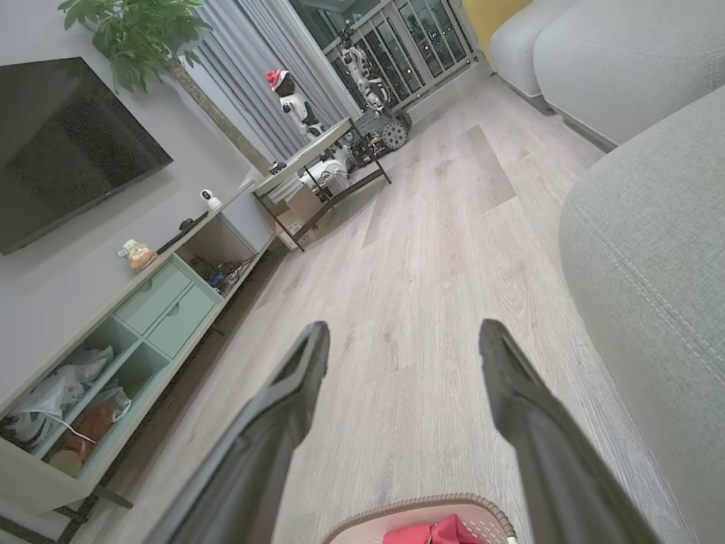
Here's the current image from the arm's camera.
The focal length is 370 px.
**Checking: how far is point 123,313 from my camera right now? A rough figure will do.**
Approximately 159 cm.

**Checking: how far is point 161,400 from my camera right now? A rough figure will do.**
Approximately 192 cm.

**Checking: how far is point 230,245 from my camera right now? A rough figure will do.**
Approximately 232 cm.

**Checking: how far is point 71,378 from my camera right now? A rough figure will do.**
Approximately 146 cm.

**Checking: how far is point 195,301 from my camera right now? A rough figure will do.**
Approximately 185 cm.

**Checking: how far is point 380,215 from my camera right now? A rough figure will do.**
Approximately 202 cm.

